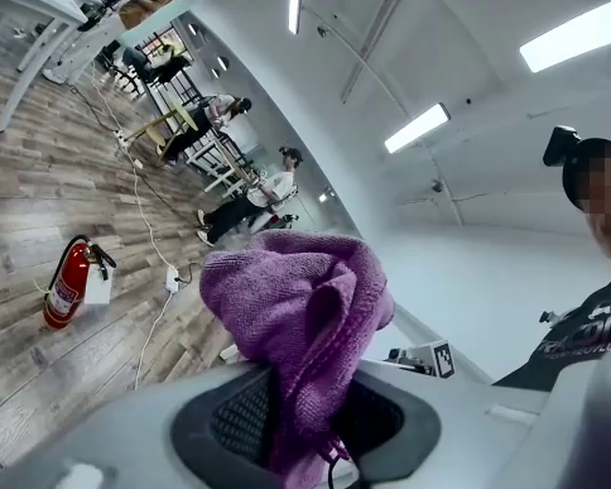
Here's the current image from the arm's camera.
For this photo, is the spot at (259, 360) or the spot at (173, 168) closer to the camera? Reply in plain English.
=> The nearer one is the spot at (259, 360).
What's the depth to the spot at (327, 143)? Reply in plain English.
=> About 12.0 ft from the camera.
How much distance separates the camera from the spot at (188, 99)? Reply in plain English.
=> I'd estimate 11.0 ft.
